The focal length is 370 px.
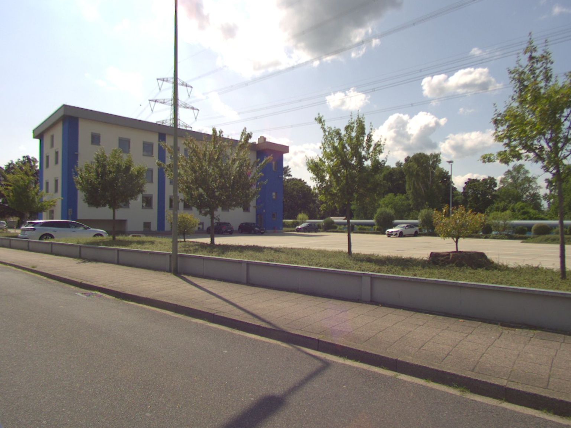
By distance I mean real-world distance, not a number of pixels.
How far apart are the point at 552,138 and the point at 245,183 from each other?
982 cm

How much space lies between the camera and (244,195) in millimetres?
13245

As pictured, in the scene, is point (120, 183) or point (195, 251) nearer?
point (195, 251)

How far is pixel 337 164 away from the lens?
9.69m

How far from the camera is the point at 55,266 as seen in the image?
392 inches

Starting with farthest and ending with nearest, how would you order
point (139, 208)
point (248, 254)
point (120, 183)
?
point (139, 208) > point (120, 183) > point (248, 254)

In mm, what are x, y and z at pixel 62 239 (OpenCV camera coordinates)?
(-9351, 1054, 15019)

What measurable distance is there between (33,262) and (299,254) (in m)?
8.71

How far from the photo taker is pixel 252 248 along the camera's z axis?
836cm

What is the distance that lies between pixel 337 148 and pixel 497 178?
271 feet

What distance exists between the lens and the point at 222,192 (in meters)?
13.3

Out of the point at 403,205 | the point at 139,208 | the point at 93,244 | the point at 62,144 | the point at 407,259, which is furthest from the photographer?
the point at 403,205

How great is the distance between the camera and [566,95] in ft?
20.5

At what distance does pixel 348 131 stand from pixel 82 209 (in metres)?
35.4

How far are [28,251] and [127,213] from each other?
2900cm

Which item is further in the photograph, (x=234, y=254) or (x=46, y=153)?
(x=46, y=153)

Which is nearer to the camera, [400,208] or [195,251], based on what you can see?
[195,251]

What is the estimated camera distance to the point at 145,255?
36.1 ft

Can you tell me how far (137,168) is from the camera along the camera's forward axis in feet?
52.2

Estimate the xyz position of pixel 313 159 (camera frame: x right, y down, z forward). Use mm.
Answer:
(819, -1578, 11060)

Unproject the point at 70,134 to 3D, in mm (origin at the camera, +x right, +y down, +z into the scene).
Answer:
(-21929, -7892, 36500)

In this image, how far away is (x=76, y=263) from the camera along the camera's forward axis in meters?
9.83

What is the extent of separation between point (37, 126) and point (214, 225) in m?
39.7
